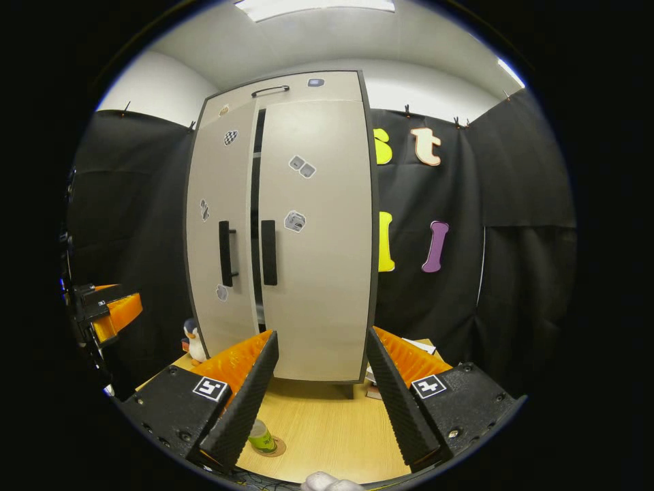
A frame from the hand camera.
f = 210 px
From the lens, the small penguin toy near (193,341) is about 20.5 inches away.
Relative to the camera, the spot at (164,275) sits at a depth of 35.9 inches.
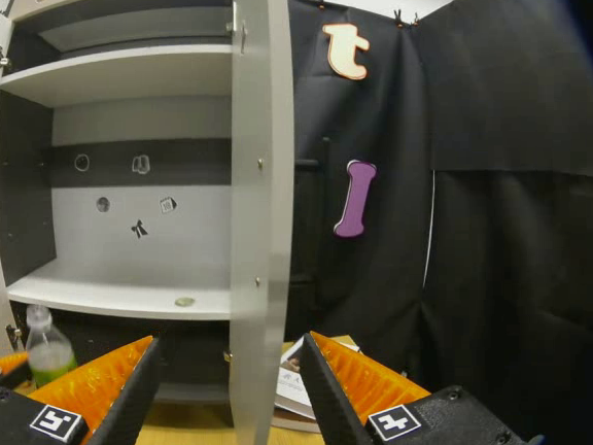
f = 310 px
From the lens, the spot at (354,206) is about 43.8 inches away.
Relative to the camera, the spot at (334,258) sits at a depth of 44.0 inches.
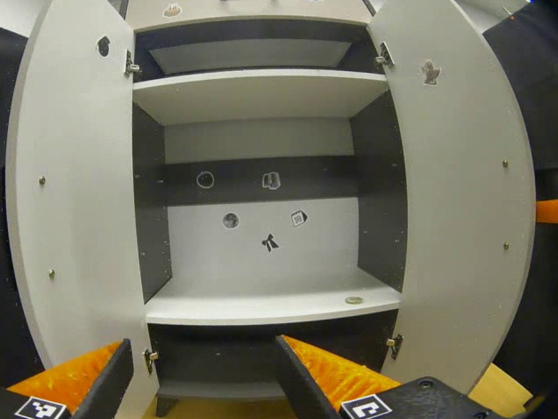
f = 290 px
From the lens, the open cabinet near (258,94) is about 20.0 inches away.
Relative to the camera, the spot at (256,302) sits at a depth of 20.5 inches.
